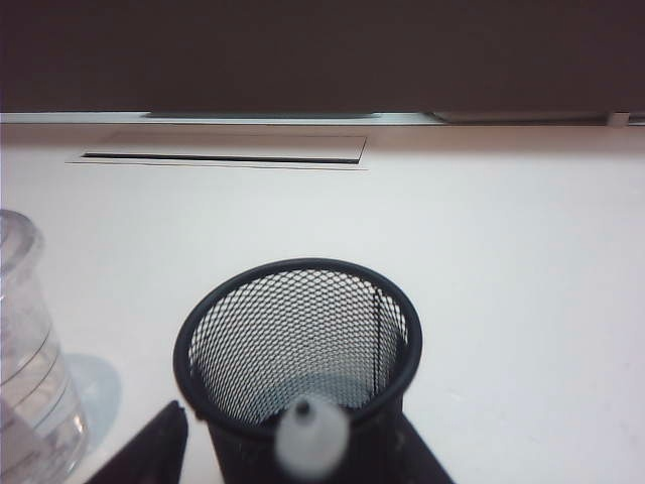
**How far ahead of the fingertips, along the gripper's axis, is the holder @ (297, 344)?**
10 cm

